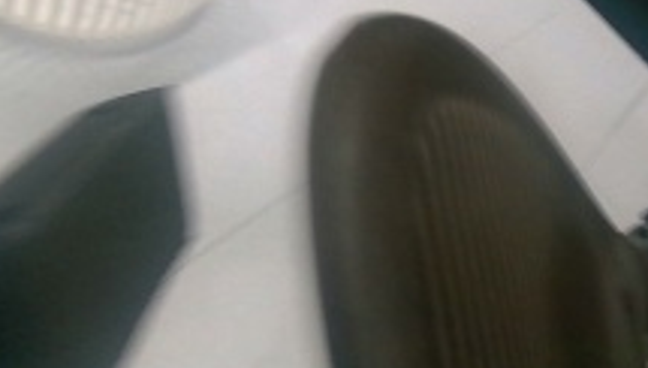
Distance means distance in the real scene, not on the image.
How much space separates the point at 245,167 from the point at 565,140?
0.727ft

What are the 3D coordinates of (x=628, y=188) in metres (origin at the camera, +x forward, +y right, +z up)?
(0.404, 0.198, -0.003)

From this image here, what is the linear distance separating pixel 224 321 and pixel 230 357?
0.044 feet

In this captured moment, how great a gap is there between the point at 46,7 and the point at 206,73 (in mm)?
68

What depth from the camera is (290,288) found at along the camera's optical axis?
25.6 centimetres

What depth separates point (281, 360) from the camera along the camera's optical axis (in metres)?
0.239

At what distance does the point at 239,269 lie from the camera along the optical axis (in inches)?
9.86

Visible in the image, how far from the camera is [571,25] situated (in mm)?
486

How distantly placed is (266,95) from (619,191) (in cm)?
23.6

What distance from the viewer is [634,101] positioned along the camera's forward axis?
0.470 meters

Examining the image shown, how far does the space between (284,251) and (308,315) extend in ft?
0.089

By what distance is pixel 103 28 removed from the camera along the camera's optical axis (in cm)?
26.6

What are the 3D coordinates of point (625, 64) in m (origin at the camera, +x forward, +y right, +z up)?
(0.497, 0.242, 0.096)

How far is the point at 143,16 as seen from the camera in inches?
10.67

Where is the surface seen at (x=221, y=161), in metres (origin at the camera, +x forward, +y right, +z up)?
(0.274, -0.040, 0.009)

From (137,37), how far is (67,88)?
0.038 m

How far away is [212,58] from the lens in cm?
30.0

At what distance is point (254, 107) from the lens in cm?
29.7
